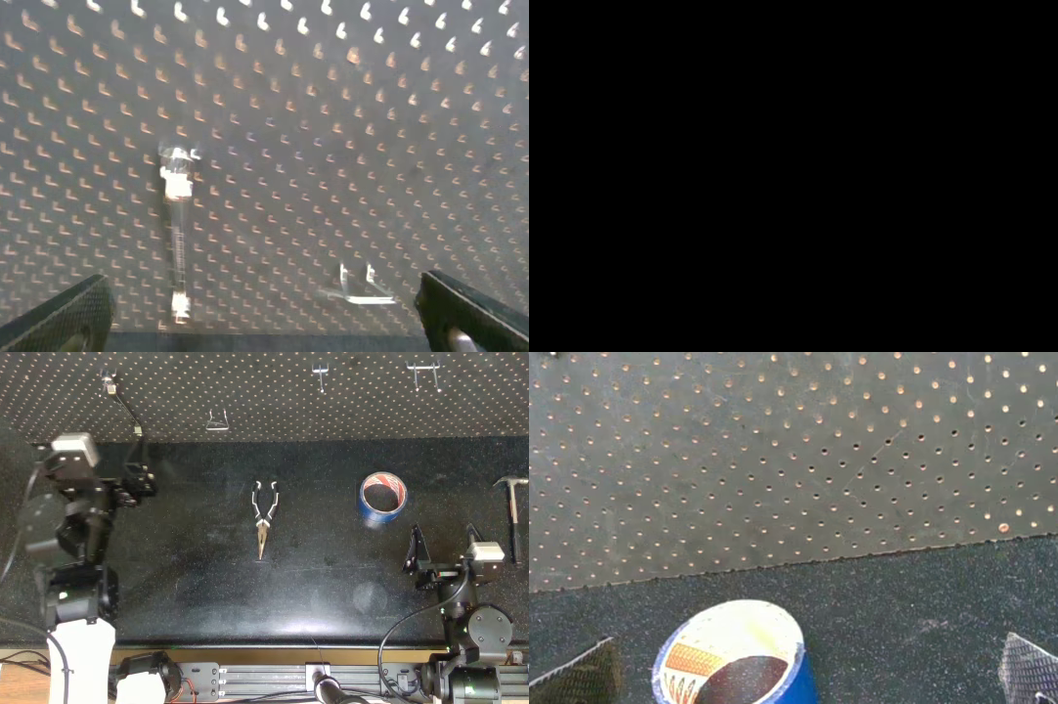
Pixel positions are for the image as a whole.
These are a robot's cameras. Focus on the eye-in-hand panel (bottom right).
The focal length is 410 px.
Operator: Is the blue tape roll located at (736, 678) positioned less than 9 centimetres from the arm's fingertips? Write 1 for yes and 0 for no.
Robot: 0
